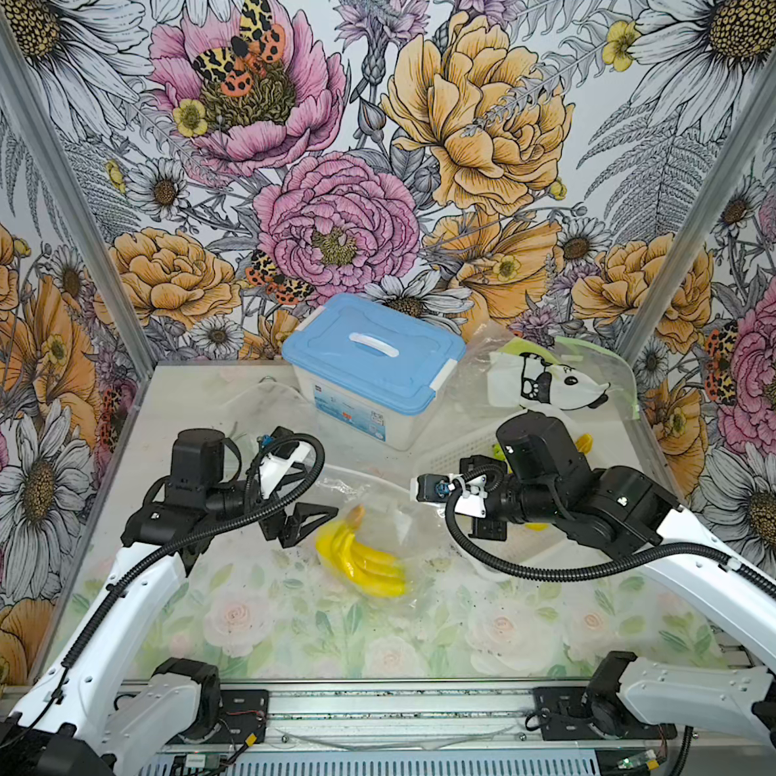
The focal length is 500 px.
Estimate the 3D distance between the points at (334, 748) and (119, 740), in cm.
34.7
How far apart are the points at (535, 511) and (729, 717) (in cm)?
27.8
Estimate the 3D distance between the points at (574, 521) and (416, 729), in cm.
47.6
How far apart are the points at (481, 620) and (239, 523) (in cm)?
54.8
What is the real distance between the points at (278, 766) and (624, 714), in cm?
48.1
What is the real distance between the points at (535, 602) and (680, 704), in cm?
31.4
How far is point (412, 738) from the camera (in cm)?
74.4
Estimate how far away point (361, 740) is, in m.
0.742
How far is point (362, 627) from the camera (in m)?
0.846
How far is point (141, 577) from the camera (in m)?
0.499
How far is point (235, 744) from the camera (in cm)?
72.7
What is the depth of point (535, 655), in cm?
81.6
